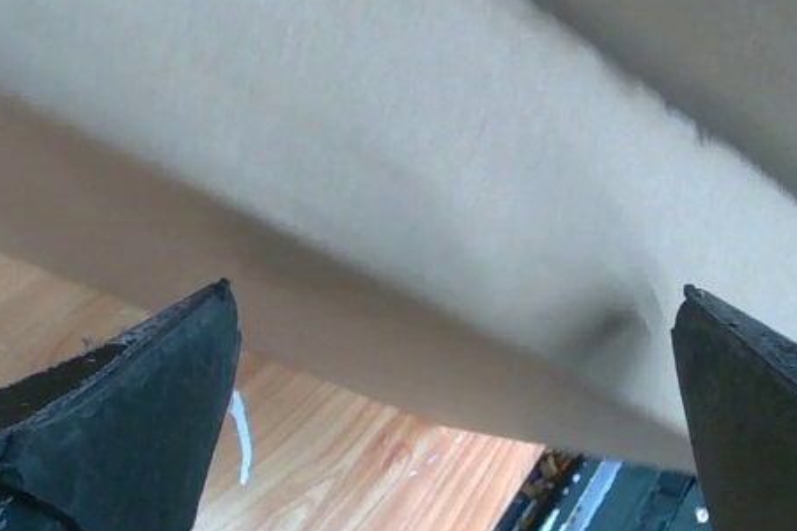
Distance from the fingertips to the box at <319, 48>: 0.06 metres.
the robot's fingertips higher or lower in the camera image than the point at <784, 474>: Higher.
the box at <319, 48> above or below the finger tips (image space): Above.
